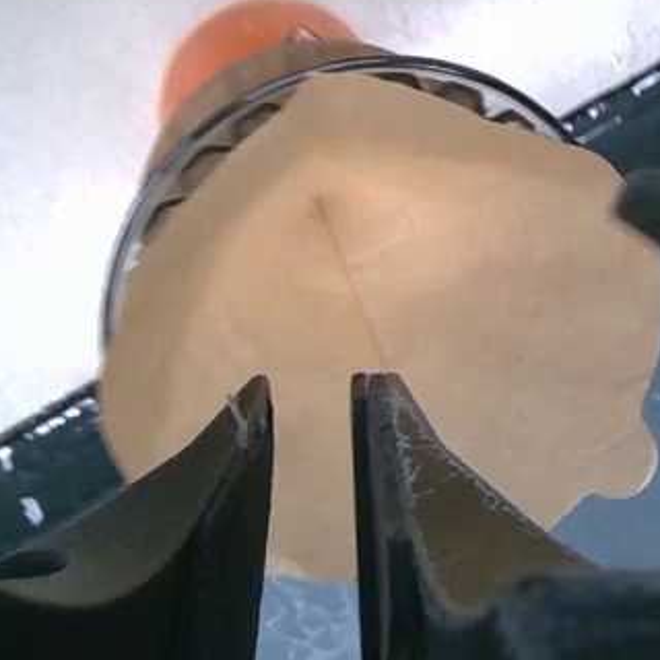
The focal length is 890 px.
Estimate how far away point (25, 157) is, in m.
0.35
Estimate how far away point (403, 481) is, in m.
0.10
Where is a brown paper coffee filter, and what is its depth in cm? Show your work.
Location: (456, 250)
Endpoints: (140, 258), (652, 438)
Apparent span = sqrt((652 - 140)**2 + (438 - 258)**2) = 543 px
True span ~ 11.0 cm
Depth = focal length * true span / apparent span = 890 * 11.0 / 543 = 18.0 cm
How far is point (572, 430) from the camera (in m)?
0.19
